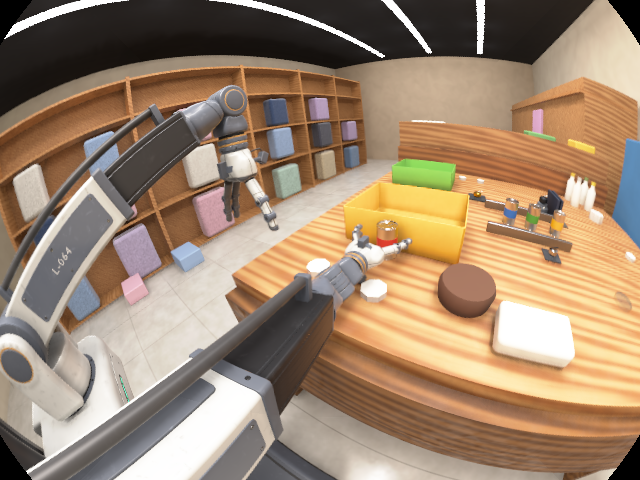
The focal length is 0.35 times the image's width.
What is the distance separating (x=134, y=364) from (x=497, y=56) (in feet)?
26.610

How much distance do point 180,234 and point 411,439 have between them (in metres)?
3.314

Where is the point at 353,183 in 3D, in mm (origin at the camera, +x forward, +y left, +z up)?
(4510, -689, 1161)

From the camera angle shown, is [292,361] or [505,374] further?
[505,374]

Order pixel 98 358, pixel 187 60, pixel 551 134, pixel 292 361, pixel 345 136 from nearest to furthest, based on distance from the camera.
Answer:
pixel 292 361 < pixel 98 358 < pixel 551 134 < pixel 187 60 < pixel 345 136

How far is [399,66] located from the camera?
480.8 centimetres

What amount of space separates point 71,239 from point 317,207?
11.196ft

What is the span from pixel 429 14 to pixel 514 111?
9.854 feet

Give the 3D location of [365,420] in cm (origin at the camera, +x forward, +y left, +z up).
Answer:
(51.4, -13.6, -53.9)

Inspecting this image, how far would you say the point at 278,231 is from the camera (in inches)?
115.60

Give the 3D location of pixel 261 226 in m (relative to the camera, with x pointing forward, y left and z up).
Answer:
(3.154, 0.837, 0.193)

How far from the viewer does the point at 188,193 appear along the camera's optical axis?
2563 millimetres

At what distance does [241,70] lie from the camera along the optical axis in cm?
255.7

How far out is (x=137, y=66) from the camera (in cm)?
202.4

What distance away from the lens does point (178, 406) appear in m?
0.108

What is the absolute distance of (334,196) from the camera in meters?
3.903

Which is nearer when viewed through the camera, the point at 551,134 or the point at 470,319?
the point at 470,319

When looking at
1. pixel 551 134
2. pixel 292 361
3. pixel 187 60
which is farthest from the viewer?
pixel 187 60

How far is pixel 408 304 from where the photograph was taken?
1.546ft

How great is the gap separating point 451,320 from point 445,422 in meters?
0.222

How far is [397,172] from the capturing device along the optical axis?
1.221 metres

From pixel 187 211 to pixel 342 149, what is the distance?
3.764 meters

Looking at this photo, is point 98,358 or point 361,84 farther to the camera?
point 361,84
